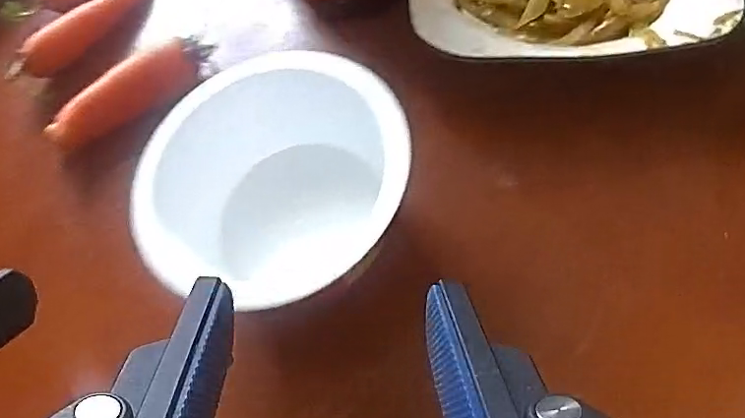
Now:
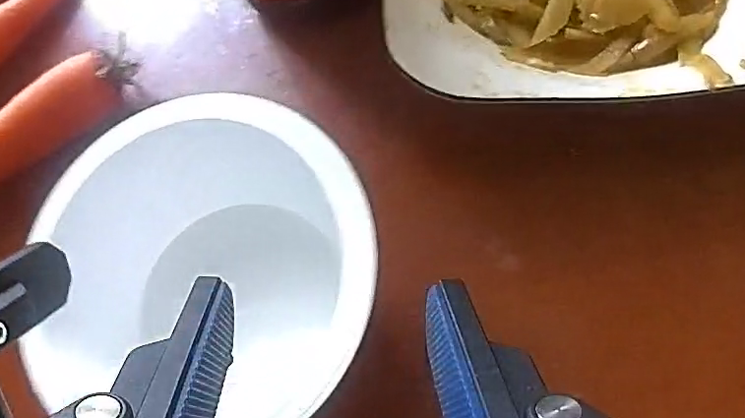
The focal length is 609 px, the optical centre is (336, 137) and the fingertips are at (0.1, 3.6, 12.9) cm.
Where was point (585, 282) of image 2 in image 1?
[564, 194]
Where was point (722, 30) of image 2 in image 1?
[665, 15]
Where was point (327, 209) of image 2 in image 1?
[373, 125]
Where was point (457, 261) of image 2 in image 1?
[466, 183]
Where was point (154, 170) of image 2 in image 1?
[234, 117]
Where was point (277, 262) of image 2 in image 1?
[326, 186]
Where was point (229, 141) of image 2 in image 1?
[297, 88]
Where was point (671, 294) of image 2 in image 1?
[631, 201]
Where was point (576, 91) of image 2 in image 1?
[554, 54]
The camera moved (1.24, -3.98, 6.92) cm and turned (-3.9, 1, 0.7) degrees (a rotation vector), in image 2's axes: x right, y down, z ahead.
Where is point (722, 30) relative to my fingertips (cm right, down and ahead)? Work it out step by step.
Same point in image 1: (665, 15)
Lens distortion: too large to triangulate
Depth ≈ 18.7 cm
Right of the camera ≈ 14.1 cm
Down from the camera ≈ -3.9 cm
Offset = (right, down, depth) - fingertips = (14.1, -3.9, 18.7) - (0.1, 3.6, 12.9) = (14.0, -7.5, 5.8) cm
Between the fingers? no
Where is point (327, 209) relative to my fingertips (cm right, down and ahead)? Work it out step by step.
Same point in image 1: (373, 125)
Lens distortion: small
With the camera's turn undone = (373, 125) rotated by (3.9, -1, -0.7) degrees = (362, 83)
Shift in y = 83 - 209 = -126 px
Pixels from centre = 83 - 137 = -54 px
Depth = (focal length · move down - pixels from centre · move ahead) / shift = (609 · (-3.98) - (-54) · 6.92) / (-126) = (-2423.82 - (-373.68)) / (-126) = -2050.14 / (-126) = 16.3 cm
Right of the camera = (x - centre x) · depth / focal length = (327 - 336) · 16.3 / 609 = -0.2 cm
Down from the camera = (y - centre y) · depth / focal length = (209 - 137) · 16.3 / 609 = 1.9 cm
Offset = (right, down, depth) - fingertips = (-0.2, 1.9, 16.3) - (0.1, 3.6, 12.9) = (-0.3, -1.7, 3.4) cm
Between the fingers? no
